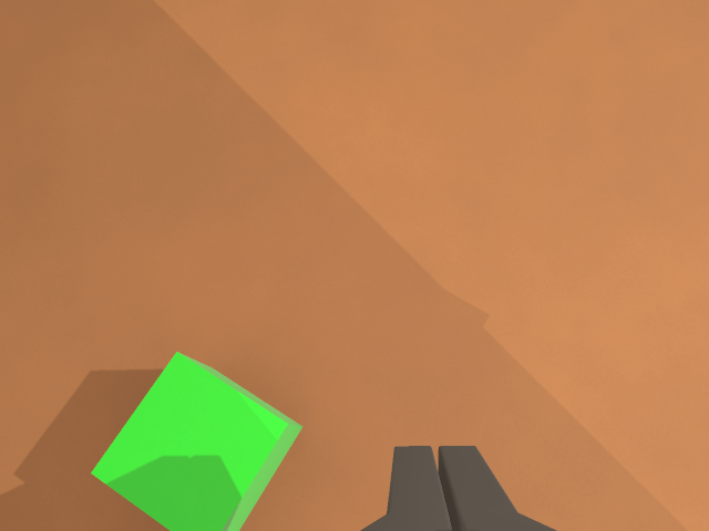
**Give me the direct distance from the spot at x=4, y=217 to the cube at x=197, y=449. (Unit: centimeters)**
11.8

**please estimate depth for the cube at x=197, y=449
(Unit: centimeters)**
13.0

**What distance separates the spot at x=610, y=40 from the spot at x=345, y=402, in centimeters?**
16.7

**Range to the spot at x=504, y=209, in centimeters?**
18.5

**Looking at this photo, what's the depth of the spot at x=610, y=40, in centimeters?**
20.5

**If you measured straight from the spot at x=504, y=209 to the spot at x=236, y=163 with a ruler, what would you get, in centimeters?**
9.5

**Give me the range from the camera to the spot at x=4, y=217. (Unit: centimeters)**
18.7

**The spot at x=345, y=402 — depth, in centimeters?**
16.6

